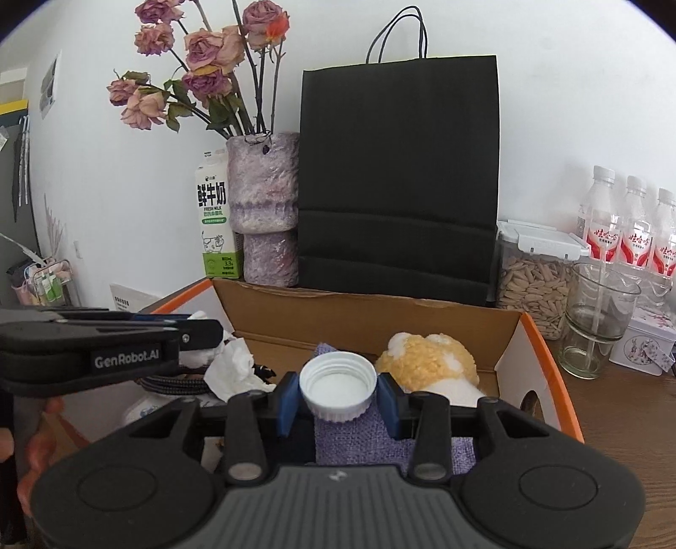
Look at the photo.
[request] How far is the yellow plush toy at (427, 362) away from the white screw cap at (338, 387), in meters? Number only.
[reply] 0.076
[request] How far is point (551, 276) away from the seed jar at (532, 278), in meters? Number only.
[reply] 0.024
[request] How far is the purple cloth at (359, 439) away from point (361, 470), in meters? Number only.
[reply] 0.097
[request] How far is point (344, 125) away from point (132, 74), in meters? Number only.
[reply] 0.417
